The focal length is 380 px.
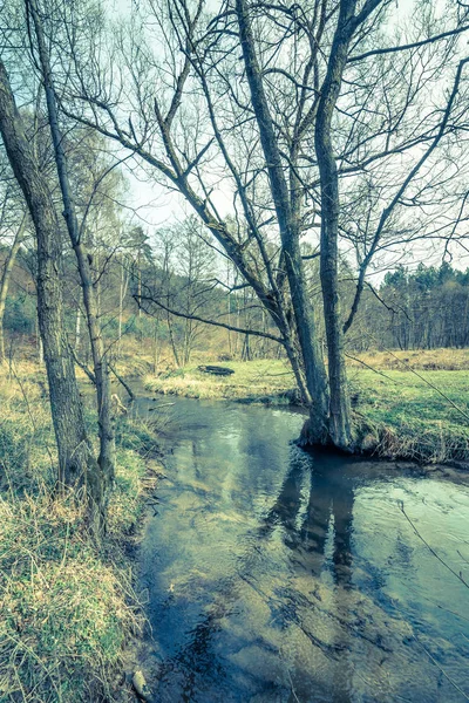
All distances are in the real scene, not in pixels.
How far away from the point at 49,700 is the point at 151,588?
5.32ft

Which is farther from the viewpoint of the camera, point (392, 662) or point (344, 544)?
point (344, 544)

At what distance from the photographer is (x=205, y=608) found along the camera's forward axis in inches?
136

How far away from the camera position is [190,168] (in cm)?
633

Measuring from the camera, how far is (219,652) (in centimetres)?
296

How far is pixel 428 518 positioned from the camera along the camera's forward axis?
523 centimetres

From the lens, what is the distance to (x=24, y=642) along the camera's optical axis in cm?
230

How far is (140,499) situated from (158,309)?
289 cm

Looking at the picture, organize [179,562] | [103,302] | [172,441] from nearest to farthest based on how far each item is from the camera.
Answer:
1. [179,562]
2. [172,441]
3. [103,302]

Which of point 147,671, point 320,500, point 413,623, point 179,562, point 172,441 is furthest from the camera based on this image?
point 172,441

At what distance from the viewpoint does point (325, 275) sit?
23.2 ft

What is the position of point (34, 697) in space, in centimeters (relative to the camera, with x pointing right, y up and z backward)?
(-111, -193, -210)

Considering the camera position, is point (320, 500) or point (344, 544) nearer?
point (344, 544)

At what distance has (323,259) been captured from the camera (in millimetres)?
7047

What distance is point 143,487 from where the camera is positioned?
6.00 m

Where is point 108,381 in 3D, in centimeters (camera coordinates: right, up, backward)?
(-152, -36, -453)

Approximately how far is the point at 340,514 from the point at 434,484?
213cm

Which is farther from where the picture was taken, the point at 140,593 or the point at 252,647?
the point at 140,593

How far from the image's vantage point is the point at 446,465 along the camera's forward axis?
7184 millimetres

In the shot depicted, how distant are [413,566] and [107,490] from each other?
350 cm

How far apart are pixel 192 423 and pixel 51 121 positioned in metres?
8.58

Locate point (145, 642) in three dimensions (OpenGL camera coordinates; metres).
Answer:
(-0.71, -2.34, -3.02)

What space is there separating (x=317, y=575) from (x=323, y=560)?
1.04 ft
